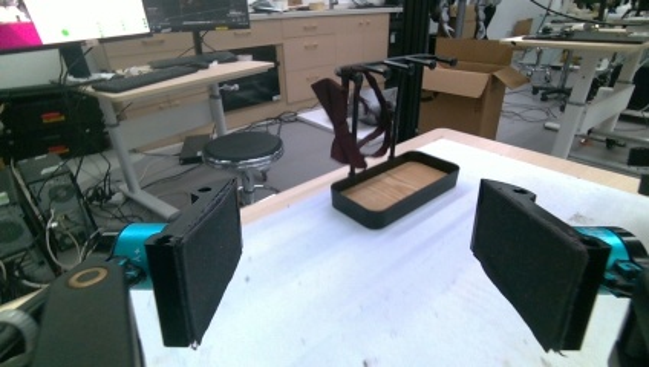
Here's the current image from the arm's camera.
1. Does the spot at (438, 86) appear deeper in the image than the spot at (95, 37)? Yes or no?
yes
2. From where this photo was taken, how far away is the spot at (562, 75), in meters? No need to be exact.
Looking through the camera, the spot at (562, 75) is about 3.4 m away.
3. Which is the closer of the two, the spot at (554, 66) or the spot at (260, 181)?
From the camera's viewpoint, the closer of the spot at (554, 66) and the spot at (260, 181) is the spot at (260, 181).
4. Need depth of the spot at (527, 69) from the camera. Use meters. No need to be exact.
From the viewpoint of this photo, the spot at (527, 69) is 4.2 m away.
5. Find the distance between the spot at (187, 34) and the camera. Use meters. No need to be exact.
The picture puts the spot at (187, 34) at a depth of 2.2 m.
